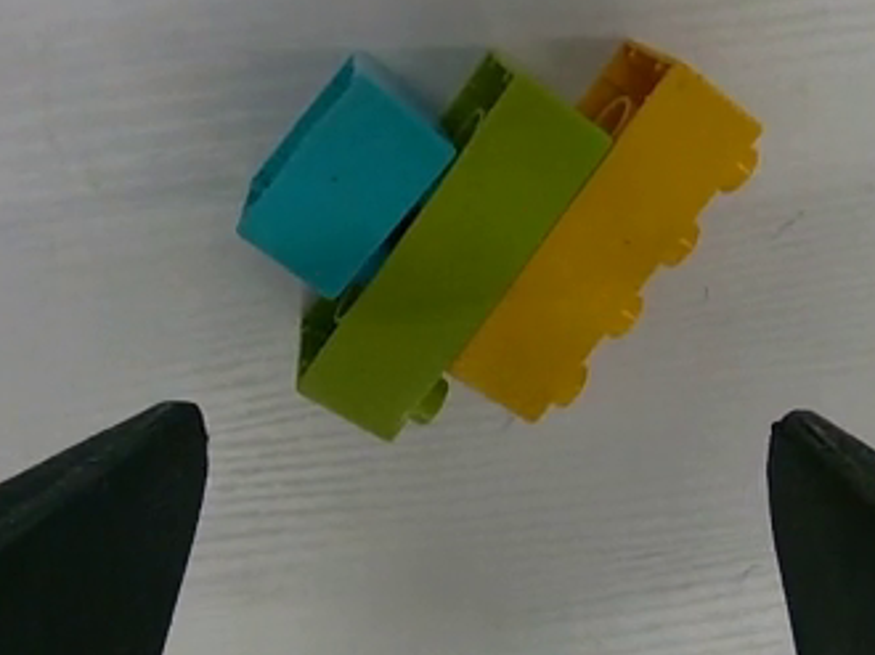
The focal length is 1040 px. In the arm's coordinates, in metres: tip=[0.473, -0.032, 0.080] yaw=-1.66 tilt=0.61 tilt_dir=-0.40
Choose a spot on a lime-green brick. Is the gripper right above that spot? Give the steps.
Lime-green brick: pixel (383, 343)
Spot straight below the gripper: (452, 371)
Error right in the picture: about -0.012 m
Error up in the picture: about 0.006 m
Picture right, in the arm's axes = (cos(yaw), sin(yaw)) = (cos(-1.66), sin(-1.66)) = (-0.089, -0.996)
Picture up, in the arm's axes = (-sin(yaw), cos(yaw)) = (0.996, -0.089)
Move = error right * picture right + error up * picture up = -0.012 * (-0.089, -0.996) + 0.006 * (0.996, -0.089) = (0.007, 0.011) m
Target = tip + move = (0.473, -0.032) + (0.007, 0.011) = (0.480, -0.021) m
Distance to move = sqrt(0.007^2 + 0.011^2) = 0.013 m
Lined up (within 0.02 m)? 0.013 < 0.02, so yes
